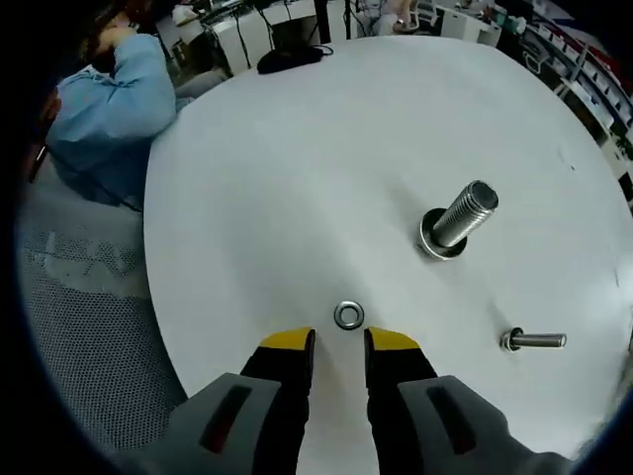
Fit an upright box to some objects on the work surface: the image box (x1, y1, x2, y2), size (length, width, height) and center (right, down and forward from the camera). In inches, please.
1. large silver bolt: [418, 181, 498, 260]; [1.3, 1.1, 2.6]; [3.0, -0.2, 4.0] in

